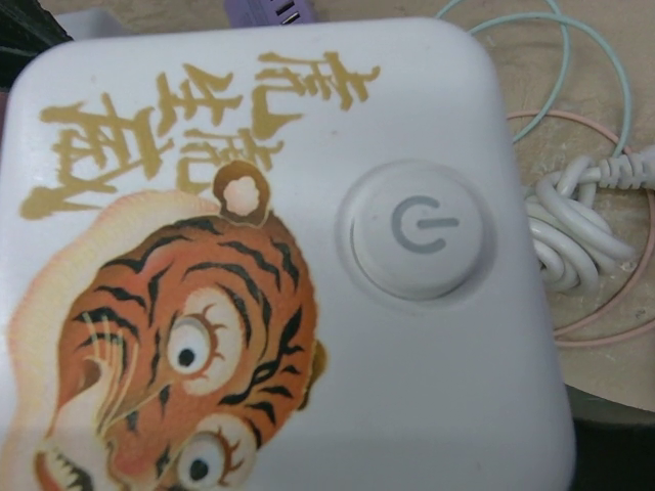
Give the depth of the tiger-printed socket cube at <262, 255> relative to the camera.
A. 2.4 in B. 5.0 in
A.
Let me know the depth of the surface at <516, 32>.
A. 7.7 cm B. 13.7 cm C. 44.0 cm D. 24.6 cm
D.
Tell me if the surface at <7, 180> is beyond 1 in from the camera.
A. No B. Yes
B.
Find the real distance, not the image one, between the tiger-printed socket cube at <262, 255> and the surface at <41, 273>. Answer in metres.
0.031 m
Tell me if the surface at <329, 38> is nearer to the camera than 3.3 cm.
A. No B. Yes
A.
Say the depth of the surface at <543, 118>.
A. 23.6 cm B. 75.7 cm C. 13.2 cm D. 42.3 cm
A.
